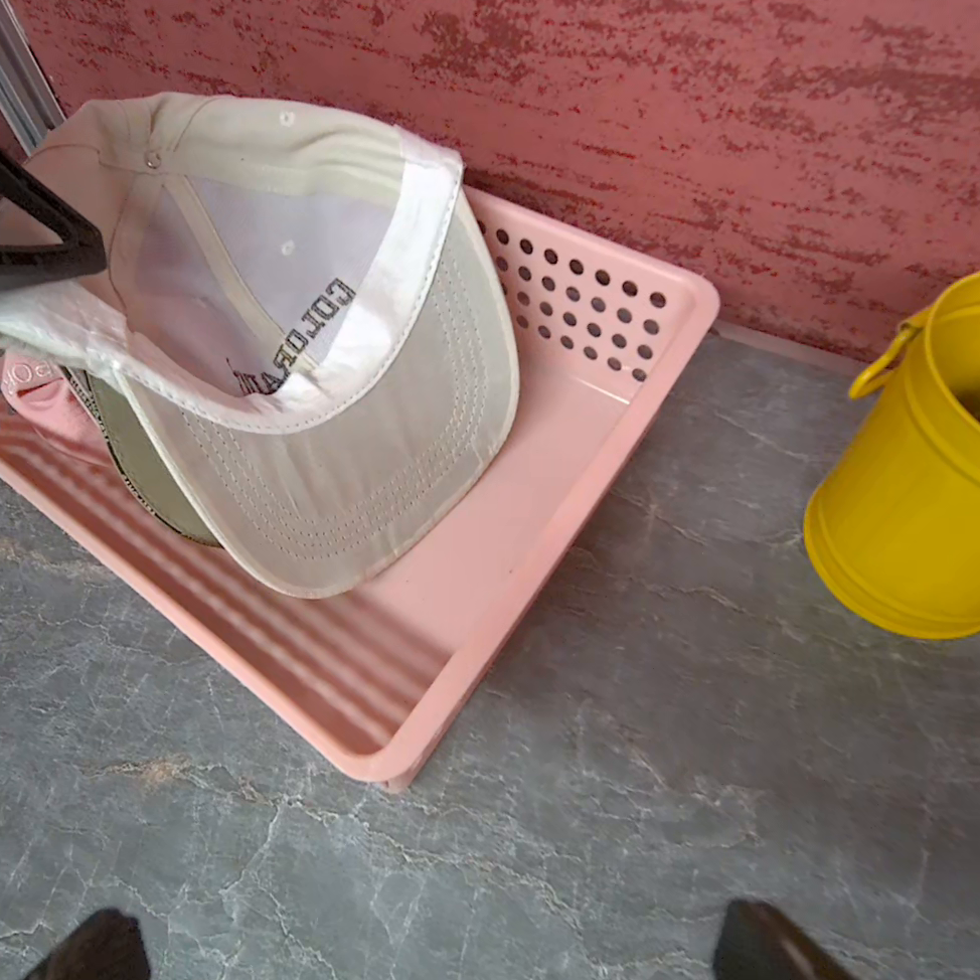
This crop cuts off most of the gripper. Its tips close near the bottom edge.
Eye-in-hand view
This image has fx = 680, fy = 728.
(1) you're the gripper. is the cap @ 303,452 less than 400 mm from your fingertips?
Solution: yes
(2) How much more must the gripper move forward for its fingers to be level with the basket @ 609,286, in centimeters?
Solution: 29.4 cm
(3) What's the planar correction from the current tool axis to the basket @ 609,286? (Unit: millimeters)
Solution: right: 90 mm and up: 52 mm
